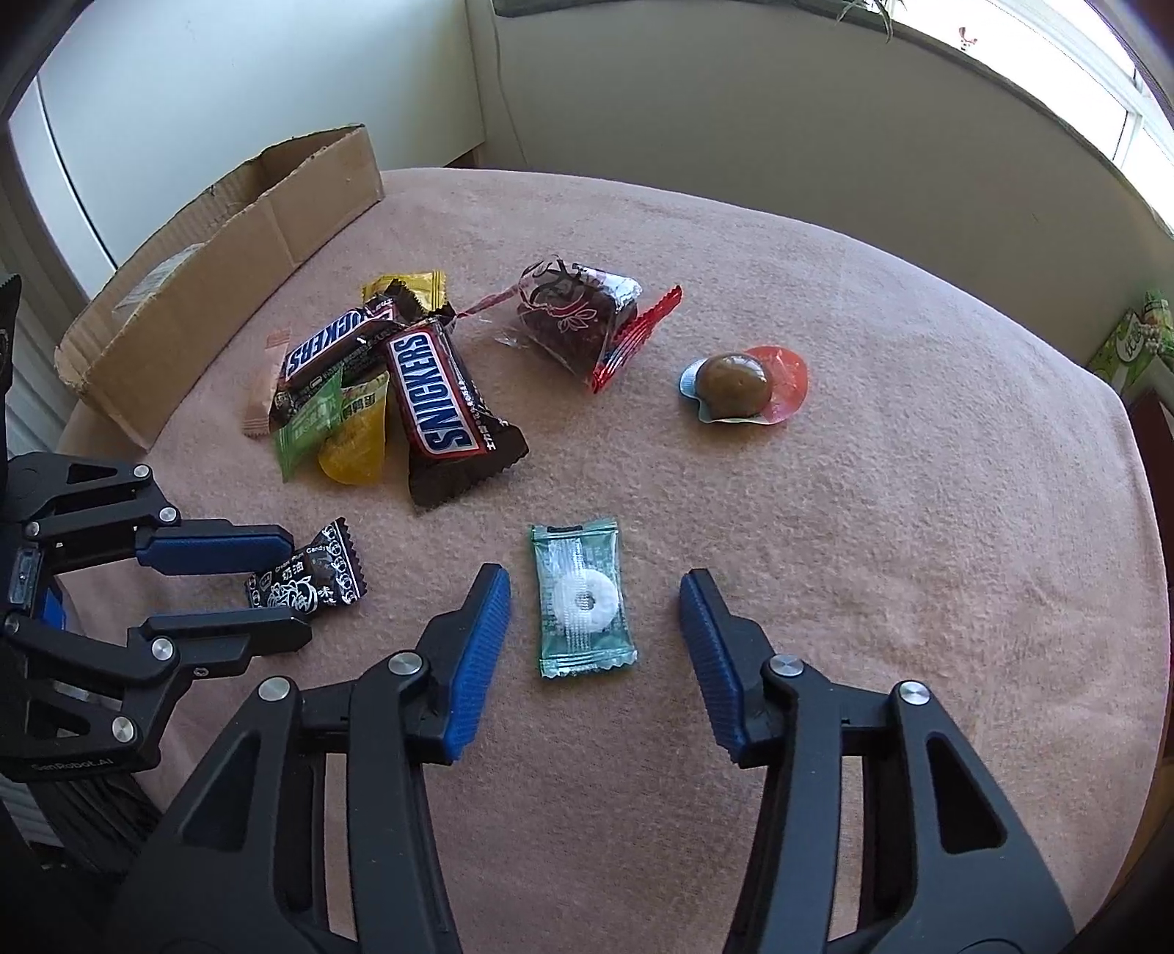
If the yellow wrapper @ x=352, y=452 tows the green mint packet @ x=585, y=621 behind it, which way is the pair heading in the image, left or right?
left

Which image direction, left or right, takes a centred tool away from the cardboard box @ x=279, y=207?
right

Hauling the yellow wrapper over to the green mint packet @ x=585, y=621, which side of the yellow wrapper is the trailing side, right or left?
left

